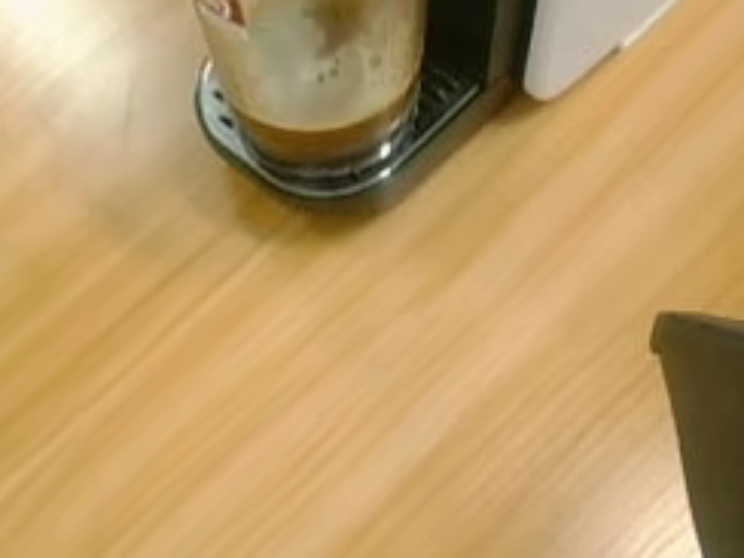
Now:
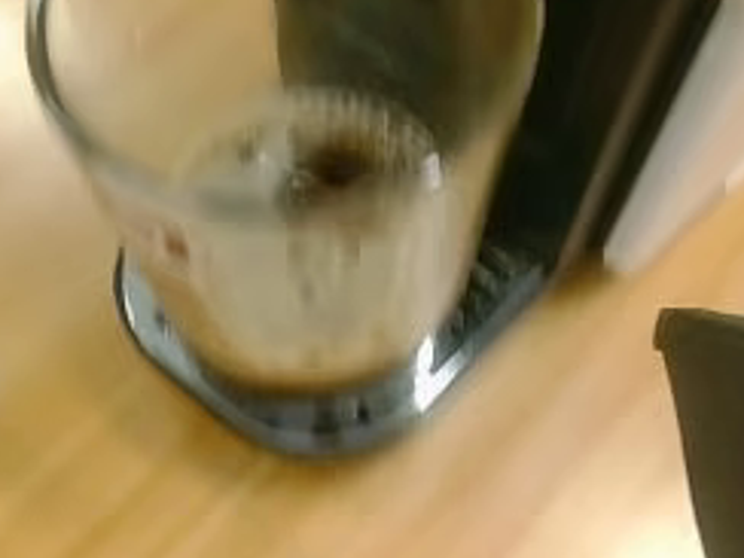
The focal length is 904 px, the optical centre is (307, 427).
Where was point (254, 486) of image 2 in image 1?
[285, 238]
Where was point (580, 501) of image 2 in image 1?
[504, 244]
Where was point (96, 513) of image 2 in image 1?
[180, 252]
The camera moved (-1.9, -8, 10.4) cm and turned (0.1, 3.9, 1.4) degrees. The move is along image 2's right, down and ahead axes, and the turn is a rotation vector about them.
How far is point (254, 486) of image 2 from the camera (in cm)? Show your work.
In image 1: (285, 238)
Lens distortion: small
Without the rotation = (285, 238) rotated by (-0.1, -3.9, -1.4) degrees = (219, 240)
Parallax in y = 240 - 486 = -246 px
Pixels from centre = 240 - 427 = -187 px
Depth = (focal length · move down - pixels from centre · move ahead) / parallax = (904 · (-8) - (-187) · 10.4) / (-246) = (-7232 - (-1944.8)) / (-246) = -5287.2 / (-246) = 21.5 cm
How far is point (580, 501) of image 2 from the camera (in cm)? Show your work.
In image 1: (504, 244)
Lens distortion: small
Without the rotation = (504, 244) rotated by (-0.1, -3.9, -1.4) degrees = (436, 244)
Parallax in y = 244 - 501 = -257 px
Pixels from centre = 244 - 427 = -183 px
Depth = (focal length · move down - pixels from centre · move ahead) / parallax = (904 · (-8) - (-183) · 10.4) / (-257) = (-7232 - (-1903.2)) / (-257) = -5328.8 / (-257) = 20.7 cm
